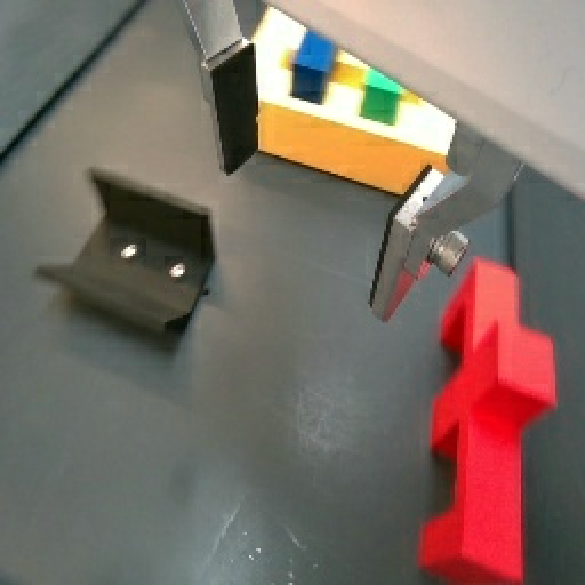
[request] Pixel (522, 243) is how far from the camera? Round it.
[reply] Around 34 centimetres.
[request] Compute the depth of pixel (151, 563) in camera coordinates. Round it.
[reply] Depth: 24 centimetres.
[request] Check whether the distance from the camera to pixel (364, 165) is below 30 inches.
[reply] Yes
